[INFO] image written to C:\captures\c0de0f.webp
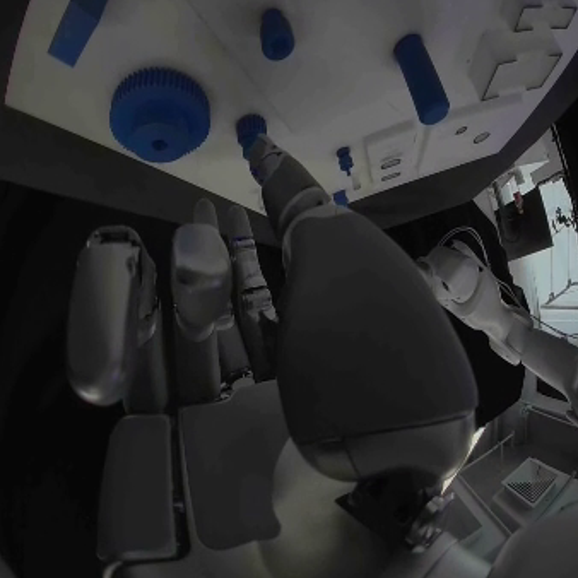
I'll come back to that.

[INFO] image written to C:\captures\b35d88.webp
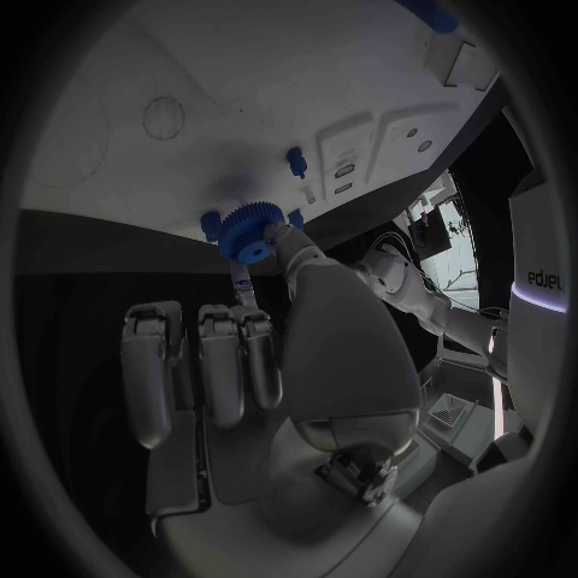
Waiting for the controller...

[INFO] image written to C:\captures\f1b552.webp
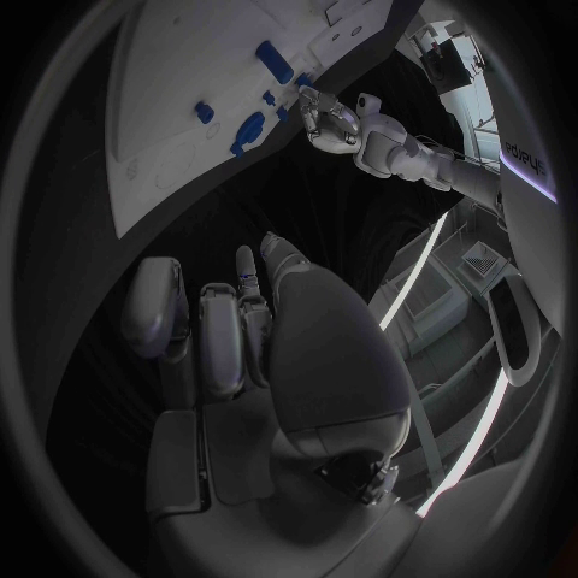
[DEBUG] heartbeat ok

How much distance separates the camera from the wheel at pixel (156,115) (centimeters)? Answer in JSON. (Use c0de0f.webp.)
{"answer_cm": 9.4}

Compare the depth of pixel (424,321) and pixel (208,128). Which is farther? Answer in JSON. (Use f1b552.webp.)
{"answer": "pixel (424,321)"}

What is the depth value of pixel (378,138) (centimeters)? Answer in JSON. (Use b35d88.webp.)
{"answer_cm": 12.1}

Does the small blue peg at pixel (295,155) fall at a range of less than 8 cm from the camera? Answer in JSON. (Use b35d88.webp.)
{"answer": false}

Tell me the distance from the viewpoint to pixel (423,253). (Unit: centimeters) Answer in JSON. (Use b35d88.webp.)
{"answer_cm": 129.0}

